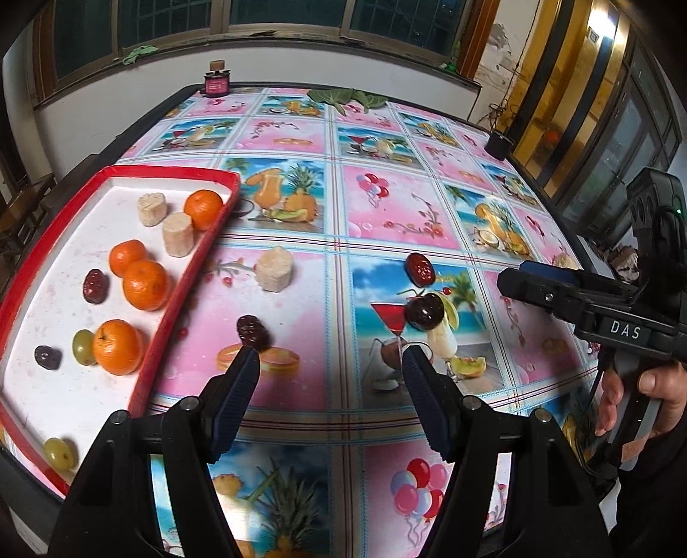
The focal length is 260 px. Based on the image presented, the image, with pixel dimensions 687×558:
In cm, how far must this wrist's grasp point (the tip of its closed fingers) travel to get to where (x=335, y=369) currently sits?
4.4

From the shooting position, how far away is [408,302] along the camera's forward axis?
193mm

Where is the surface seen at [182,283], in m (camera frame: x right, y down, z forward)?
(-0.096, 0.001, 0.154)

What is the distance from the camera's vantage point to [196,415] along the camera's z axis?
0.067 metres

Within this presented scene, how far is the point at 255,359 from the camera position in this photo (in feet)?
0.351

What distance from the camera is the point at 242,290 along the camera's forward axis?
19.1 cm

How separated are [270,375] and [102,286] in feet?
0.515

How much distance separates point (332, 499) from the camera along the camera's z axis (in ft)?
0.381

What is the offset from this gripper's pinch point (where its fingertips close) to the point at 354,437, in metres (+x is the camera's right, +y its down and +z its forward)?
(0.015, 0.061, 0.012)

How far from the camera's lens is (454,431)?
0.207 ft

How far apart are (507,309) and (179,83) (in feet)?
5.079

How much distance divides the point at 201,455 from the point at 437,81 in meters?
1.575

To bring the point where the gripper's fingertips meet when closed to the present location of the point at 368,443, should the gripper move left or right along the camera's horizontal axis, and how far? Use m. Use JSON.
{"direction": "right", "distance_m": 0.024}

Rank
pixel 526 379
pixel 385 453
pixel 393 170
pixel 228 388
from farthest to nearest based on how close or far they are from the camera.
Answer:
1. pixel 393 170
2. pixel 526 379
3. pixel 385 453
4. pixel 228 388

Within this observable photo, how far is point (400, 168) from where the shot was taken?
334mm

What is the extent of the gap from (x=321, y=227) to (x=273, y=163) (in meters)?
0.124

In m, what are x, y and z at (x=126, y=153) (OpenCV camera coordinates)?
(-0.325, -0.203, 0.289)

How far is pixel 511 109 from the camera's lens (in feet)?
3.391

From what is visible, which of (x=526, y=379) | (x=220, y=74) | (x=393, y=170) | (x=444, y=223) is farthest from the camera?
(x=220, y=74)

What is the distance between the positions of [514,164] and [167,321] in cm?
72.6

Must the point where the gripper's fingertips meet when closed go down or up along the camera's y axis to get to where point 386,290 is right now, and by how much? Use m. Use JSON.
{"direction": "up", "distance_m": 0.028}

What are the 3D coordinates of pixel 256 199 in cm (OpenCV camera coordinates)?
(-7.6, -8.3, 25.4)

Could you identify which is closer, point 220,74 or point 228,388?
point 228,388

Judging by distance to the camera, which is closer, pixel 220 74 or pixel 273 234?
pixel 273 234

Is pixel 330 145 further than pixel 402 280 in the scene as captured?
Yes

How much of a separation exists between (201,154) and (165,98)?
4.014 feet

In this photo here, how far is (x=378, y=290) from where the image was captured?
210 millimetres
